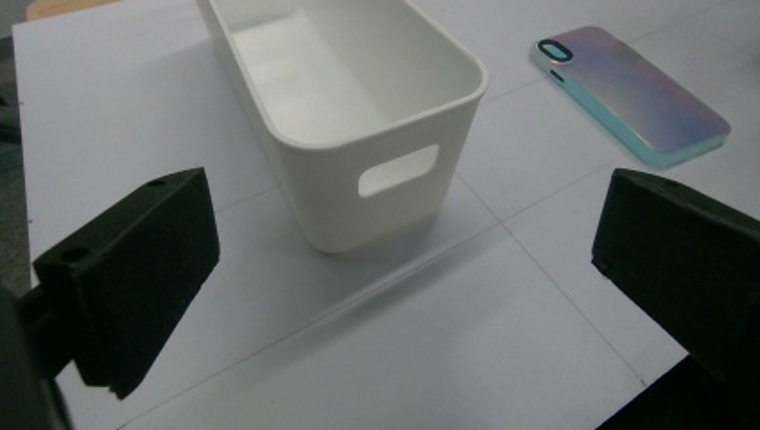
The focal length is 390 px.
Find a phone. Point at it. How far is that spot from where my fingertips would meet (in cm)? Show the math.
Where the fingertips would meet: pixel (397, 198), depth: about 10.8 cm
Phone: pixel (633, 94), depth: about 29.0 cm
Ahead = object depth - fingertip depth = 29.0 - 10.8 = 18.2 cm
Right of the fingertips: about 18.6 cm
Down from the fingertips: about -8.7 cm
Distance = sqrt(ahead^2 + right^2 + down^2) = sqrt(18.2^2 + 18.6^2 + (-8.7)^2) = 27.4 cm
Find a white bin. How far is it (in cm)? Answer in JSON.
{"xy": [359, 99], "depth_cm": 29.7}
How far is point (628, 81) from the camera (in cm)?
29.9
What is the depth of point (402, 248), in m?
0.227
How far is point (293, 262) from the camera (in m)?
0.221
